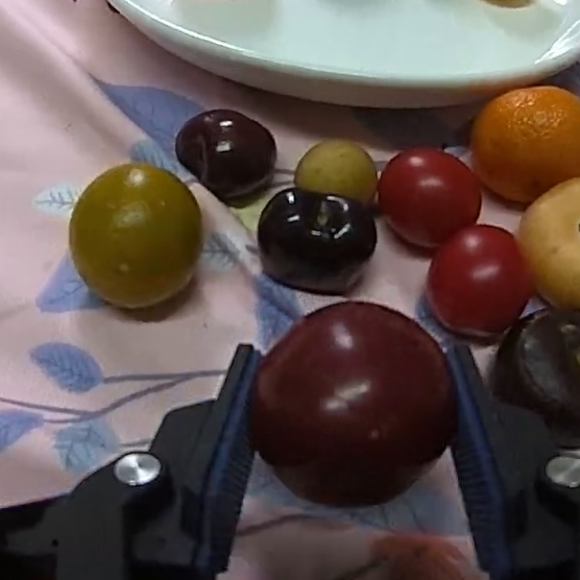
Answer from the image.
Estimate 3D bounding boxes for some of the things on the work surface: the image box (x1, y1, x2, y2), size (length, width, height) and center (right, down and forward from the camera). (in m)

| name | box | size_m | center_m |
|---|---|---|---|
| green round fruit | [69, 163, 203, 309] | [0.034, 0.031, 0.032] | [-0.042, -0.010, 0.160] |

